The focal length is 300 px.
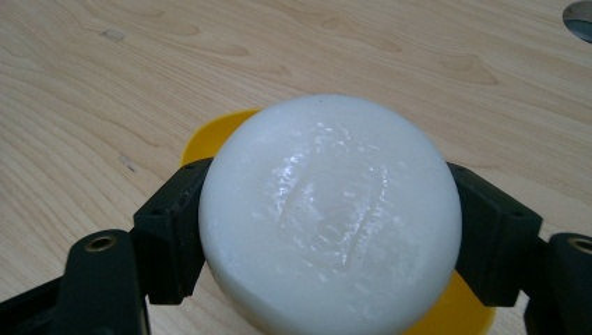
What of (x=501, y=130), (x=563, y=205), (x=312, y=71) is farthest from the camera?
(x=312, y=71)

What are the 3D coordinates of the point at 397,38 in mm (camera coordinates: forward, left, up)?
(224, -75, 96)

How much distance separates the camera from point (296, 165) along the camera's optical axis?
74 mm

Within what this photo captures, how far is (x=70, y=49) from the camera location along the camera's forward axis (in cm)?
24.3

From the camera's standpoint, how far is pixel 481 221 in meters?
0.07

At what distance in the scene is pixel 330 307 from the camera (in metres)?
0.06

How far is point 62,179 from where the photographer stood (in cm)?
19.1

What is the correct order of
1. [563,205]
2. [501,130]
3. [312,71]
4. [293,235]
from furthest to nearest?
[312,71] → [501,130] → [563,205] → [293,235]

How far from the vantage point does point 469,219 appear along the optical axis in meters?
0.08

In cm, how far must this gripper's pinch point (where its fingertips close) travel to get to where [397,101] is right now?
11.6

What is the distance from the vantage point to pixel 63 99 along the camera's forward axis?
221mm

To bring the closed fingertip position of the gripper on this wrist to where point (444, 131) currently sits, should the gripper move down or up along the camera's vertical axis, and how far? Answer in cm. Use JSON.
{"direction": "up", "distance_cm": 2.8}

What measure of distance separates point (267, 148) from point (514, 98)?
19.5cm

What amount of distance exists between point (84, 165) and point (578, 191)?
294 mm

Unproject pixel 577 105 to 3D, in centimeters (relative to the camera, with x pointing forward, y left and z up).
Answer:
(19.0, -17.7, 3.9)

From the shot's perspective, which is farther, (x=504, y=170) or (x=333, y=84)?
(x=333, y=84)

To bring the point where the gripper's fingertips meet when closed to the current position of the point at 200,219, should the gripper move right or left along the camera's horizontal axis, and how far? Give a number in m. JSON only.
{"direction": "left", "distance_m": 0.032}

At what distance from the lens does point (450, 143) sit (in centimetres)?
18.4

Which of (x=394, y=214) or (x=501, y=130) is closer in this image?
(x=394, y=214)

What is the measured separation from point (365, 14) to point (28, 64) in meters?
0.27

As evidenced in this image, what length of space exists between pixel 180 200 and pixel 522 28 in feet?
0.88

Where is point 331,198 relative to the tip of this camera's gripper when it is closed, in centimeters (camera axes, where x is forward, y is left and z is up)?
(-4.3, 0.1, -0.1)

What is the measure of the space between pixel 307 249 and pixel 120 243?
0.04 m

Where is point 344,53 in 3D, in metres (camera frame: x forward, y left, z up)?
(0.221, -0.036, 0.083)

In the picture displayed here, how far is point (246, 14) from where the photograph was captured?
247mm

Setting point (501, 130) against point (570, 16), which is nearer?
point (501, 130)

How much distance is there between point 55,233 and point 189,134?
3.77 inches
